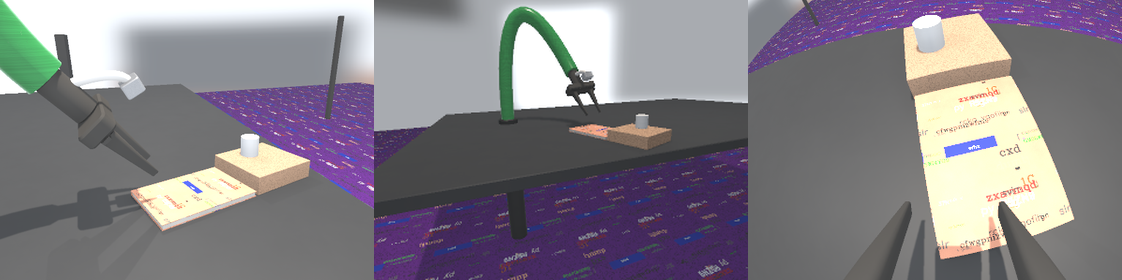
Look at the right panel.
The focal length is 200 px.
**I'd like the distance from the camera to the surface at <879, 166>.**
21.1 cm

**dist the book at pixel <985, 166> to the box at pixel <957, 56>?**
13.5 cm

**For this image, determine the depth of the box at pixel <957, 56>.**
22.3 cm

**I want the one farther from the camera, the cylinder at pixel <929, 33> or the book at pixel <985, 166>.**
The cylinder

